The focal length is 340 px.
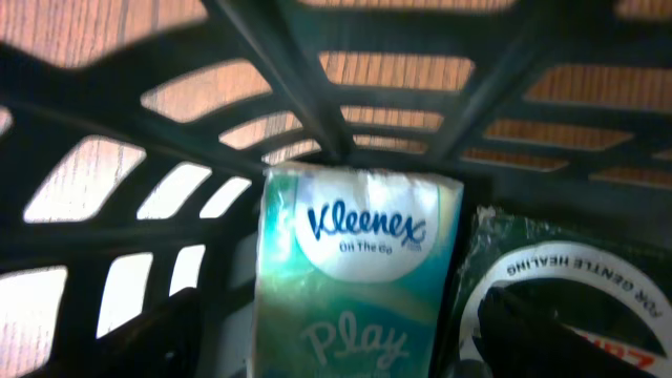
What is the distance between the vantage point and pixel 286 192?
0.286ft

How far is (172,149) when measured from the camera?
0.225 ft

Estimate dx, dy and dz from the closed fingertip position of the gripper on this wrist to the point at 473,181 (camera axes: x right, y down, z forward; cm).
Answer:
(4.2, -3.6, 0.9)

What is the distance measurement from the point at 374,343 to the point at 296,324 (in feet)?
0.07

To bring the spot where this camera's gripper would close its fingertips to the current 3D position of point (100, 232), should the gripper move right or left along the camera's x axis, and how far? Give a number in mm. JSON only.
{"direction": "left", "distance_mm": 48}

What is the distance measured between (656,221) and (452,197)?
0.07 m

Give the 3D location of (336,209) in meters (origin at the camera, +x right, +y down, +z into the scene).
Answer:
(0.000, 0.005, 0.087)

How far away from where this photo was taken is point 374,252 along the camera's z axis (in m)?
0.09

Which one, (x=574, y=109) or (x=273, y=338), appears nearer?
(x=574, y=109)

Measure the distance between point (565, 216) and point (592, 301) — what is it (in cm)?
2.6

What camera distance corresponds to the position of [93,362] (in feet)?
0.20

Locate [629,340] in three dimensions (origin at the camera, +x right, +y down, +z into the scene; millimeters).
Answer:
(75, 39, 88)

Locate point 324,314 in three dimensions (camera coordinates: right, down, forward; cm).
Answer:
(-0.3, 3.2, 8.8)

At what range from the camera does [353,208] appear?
0.09 meters

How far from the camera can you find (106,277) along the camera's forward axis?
0.246 ft

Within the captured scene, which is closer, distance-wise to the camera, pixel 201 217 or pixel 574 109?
pixel 574 109

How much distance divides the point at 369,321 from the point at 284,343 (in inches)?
0.91

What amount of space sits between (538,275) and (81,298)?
0.11 metres

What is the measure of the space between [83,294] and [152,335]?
1.7cm

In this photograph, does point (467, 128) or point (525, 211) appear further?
point (525, 211)

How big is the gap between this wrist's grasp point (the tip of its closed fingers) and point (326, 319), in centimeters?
0.7

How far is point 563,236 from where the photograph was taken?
0.301ft

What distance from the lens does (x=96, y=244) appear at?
7.0 centimetres

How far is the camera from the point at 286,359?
0.09 metres
